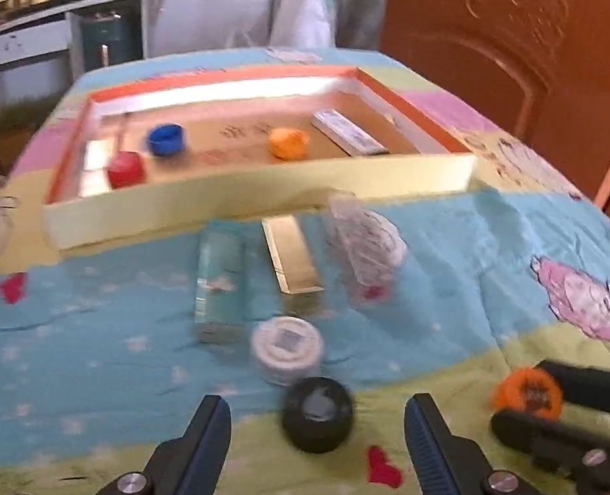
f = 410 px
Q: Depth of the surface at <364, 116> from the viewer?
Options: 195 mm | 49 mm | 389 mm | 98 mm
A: 389 mm
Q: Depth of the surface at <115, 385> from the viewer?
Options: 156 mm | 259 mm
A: 156 mm
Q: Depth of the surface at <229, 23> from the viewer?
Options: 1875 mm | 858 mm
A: 1875 mm
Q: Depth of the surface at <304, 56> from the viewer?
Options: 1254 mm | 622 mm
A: 622 mm
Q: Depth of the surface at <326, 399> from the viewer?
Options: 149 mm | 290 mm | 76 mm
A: 149 mm
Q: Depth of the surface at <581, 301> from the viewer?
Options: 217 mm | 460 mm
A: 217 mm
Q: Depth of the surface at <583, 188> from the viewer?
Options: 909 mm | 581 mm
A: 581 mm
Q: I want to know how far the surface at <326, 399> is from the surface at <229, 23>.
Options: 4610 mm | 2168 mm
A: 2168 mm
